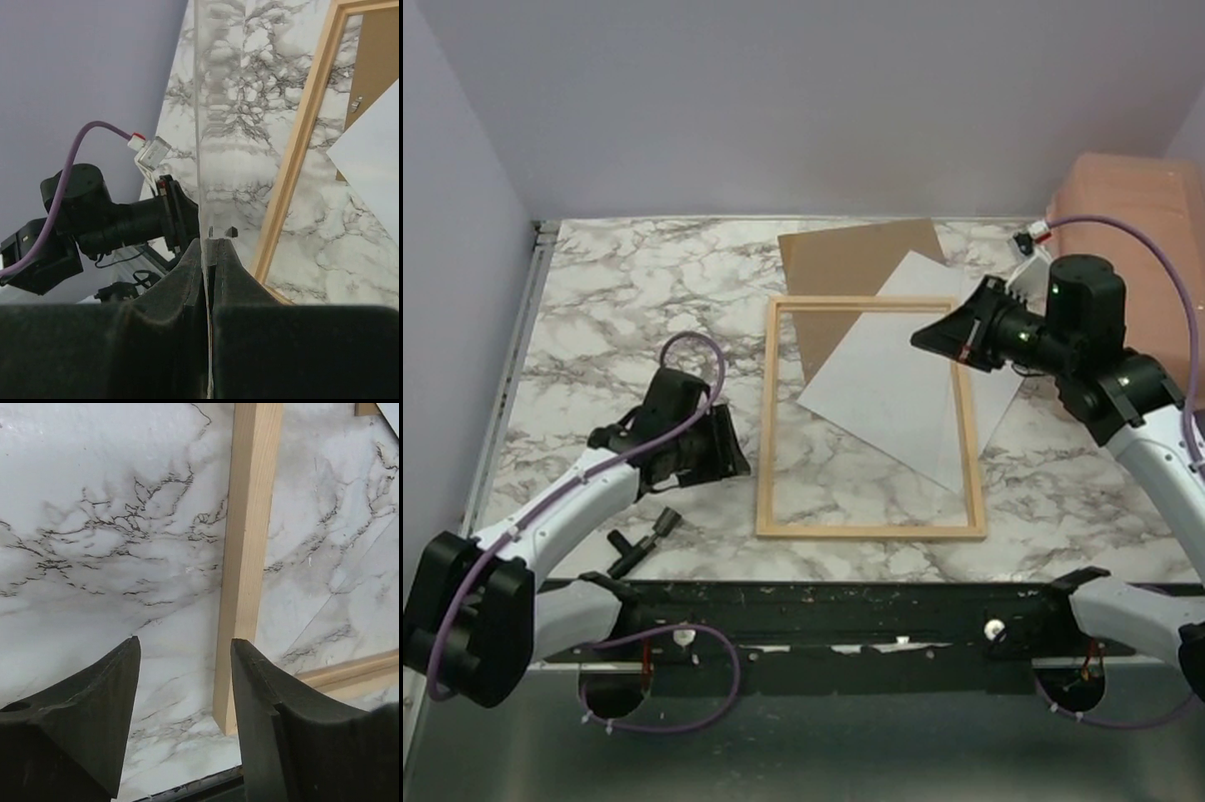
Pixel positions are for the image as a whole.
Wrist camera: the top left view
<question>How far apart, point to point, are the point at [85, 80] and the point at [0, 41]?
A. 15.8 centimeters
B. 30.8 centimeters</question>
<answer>A. 15.8 centimeters</answer>
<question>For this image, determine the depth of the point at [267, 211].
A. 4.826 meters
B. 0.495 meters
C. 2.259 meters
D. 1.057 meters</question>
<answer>B. 0.495 meters</answer>
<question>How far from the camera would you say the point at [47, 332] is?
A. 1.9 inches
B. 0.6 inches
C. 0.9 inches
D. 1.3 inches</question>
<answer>D. 1.3 inches</answer>
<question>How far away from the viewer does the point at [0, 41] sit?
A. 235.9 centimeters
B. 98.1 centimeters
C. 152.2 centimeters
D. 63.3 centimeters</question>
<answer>D. 63.3 centimeters</answer>
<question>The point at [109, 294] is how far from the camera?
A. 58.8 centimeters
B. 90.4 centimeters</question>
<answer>A. 58.8 centimeters</answer>
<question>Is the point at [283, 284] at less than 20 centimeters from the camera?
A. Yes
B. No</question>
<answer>B. No</answer>
